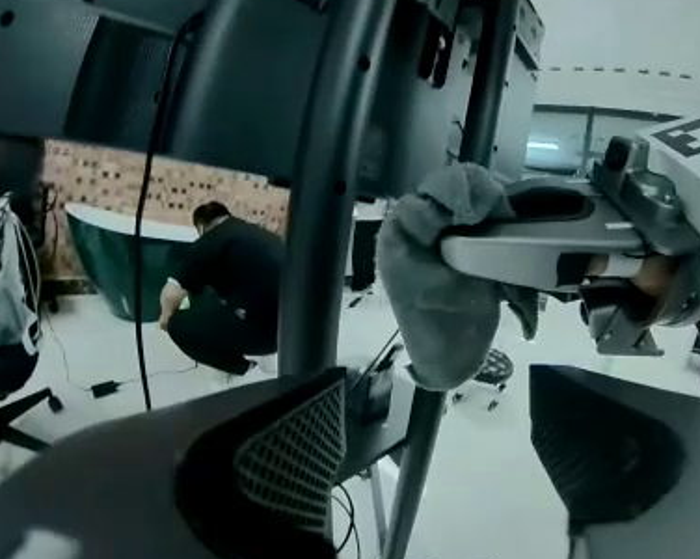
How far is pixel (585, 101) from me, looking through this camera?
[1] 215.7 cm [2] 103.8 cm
1
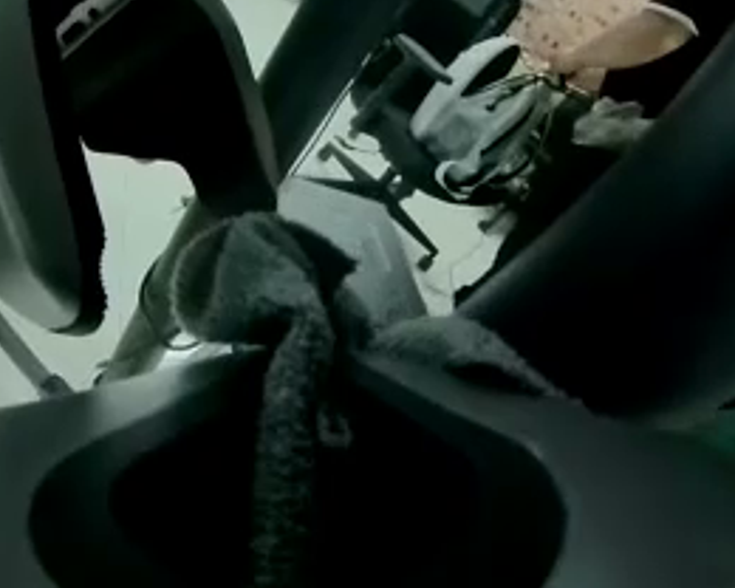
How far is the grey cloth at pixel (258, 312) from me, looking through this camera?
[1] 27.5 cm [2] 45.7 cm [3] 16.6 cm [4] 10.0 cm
4
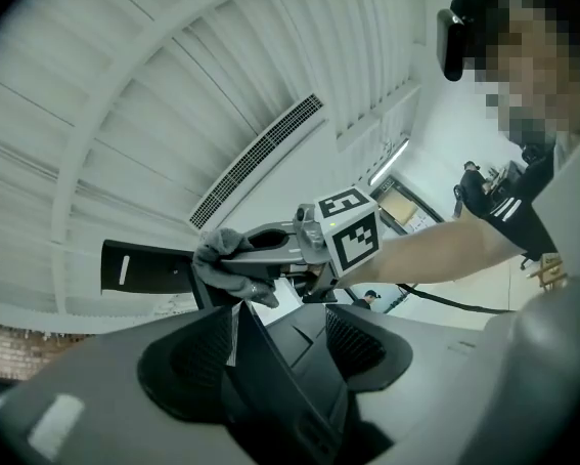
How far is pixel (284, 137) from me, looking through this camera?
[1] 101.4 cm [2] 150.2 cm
1
